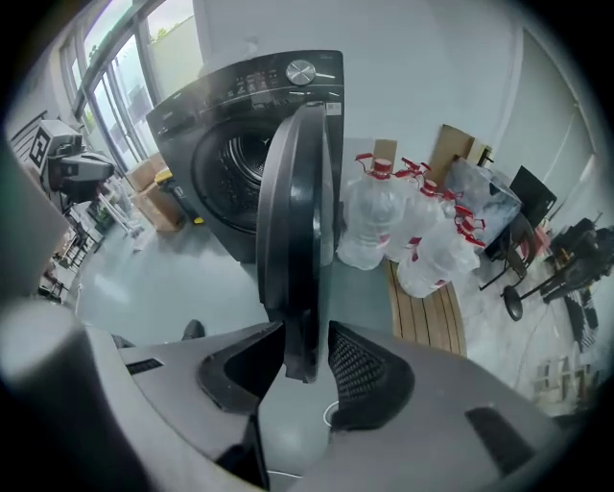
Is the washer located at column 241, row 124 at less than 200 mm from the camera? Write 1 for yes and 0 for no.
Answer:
0
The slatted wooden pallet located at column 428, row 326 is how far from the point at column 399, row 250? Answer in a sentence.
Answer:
The straight-line distance between the point at column 399, row 250 and the slatted wooden pallet located at column 428, row 326 is 484 mm.
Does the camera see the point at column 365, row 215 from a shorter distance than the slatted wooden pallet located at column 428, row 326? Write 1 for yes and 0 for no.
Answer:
1
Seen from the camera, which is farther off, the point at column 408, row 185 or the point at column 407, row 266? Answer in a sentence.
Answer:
In this photo, of the point at column 408, row 185 and the point at column 407, row 266, the more distant one is the point at column 407, row 266.
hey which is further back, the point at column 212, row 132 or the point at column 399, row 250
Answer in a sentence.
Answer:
Between the point at column 212, row 132 and the point at column 399, row 250, the object deeper in the scene is the point at column 399, row 250.
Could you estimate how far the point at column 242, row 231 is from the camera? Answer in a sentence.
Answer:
Relative to the camera, the point at column 242, row 231 sits at a depth of 623 mm.
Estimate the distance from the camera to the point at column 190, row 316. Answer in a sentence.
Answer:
The photo places the point at column 190, row 316 at a depth of 676 mm.
